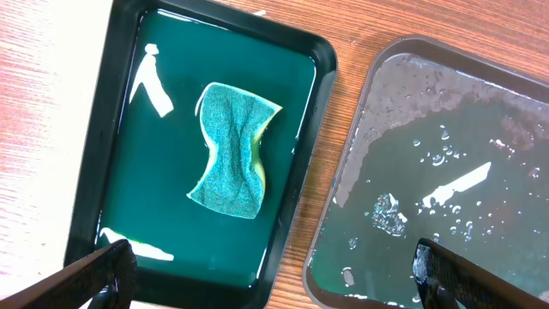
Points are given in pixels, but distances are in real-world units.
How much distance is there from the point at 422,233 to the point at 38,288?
338mm

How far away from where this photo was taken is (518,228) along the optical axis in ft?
1.065

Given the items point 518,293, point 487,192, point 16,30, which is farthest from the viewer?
point 487,192

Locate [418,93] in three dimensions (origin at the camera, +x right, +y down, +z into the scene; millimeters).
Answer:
(148, -65, 287)

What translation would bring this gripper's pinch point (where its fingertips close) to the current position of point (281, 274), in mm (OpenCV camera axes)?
(7, 96, 208)

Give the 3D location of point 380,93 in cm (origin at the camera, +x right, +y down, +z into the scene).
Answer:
(10.7, -6.3, 28.4)

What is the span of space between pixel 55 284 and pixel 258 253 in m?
0.245

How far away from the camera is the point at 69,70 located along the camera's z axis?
252mm

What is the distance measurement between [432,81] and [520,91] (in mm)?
101

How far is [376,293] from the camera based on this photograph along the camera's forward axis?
318 mm

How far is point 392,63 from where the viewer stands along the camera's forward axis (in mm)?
280

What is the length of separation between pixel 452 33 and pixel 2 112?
1.450 feet

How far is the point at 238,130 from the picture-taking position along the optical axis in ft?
0.803

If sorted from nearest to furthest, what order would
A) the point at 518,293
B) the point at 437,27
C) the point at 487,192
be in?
the point at 518,293, the point at 437,27, the point at 487,192

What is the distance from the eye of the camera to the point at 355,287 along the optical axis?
315mm

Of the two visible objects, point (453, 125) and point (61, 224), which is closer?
point (61, 224)

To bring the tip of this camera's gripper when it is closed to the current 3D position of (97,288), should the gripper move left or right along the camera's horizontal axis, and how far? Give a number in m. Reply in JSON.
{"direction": "left", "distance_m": 0.049}

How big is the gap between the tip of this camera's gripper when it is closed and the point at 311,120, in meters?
0.189

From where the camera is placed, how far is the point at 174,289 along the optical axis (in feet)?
0.920

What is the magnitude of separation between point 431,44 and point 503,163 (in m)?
0.163

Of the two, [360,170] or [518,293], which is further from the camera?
[360,170]

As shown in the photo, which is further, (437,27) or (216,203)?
(437,27)

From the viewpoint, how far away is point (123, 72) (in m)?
0.252

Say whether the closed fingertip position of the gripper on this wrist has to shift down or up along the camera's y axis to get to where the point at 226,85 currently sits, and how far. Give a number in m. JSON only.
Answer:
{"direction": "up", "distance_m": 0.094}

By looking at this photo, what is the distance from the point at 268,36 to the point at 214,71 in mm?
60

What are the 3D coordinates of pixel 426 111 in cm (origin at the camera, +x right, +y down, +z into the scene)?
(15.9, -4.6, 29.1)

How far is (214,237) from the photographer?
0.288 m
